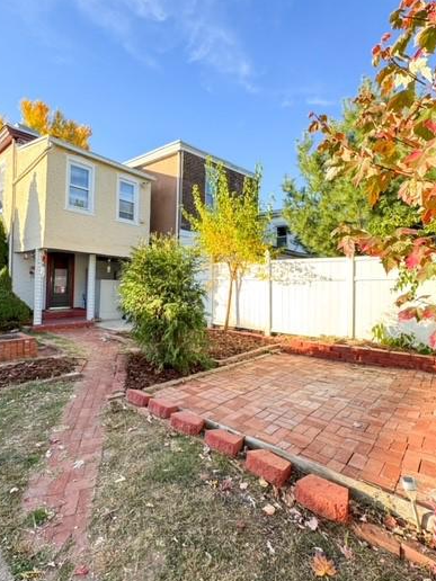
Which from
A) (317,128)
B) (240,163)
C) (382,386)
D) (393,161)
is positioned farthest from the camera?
(240,163)

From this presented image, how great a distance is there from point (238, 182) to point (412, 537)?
49.4ft

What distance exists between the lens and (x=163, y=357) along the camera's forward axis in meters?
4.93

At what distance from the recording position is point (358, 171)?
151cm

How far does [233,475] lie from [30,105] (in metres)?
22.5

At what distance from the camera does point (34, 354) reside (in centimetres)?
600

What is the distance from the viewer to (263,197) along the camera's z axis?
27.7ft

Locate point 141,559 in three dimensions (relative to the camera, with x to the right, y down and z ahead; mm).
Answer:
(-429, 1485, 1743)

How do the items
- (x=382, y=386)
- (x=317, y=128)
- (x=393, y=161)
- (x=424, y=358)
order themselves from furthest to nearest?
(x=424, y=358) → (x=382, y=386) → (x=317, y=128) → (x=393, y=161)

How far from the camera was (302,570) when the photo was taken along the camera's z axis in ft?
5.60

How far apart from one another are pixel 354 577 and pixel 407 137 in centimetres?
226

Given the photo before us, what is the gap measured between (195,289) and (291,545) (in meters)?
3.64

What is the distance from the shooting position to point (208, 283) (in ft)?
29.7

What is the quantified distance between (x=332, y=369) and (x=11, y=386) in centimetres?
512

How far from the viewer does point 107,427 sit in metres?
3.26

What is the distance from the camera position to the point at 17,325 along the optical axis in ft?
29.5

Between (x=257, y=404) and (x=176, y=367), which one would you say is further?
(x=176, y=367)

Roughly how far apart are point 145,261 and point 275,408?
2.89 meters

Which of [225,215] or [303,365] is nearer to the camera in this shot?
[303,365]

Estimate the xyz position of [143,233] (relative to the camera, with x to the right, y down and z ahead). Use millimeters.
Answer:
(-3083, -2351, 12541)

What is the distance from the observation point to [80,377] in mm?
4899

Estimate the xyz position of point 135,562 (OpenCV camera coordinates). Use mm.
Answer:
(-456, 1488, 1723)

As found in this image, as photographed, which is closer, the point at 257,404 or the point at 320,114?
the point at 320,114
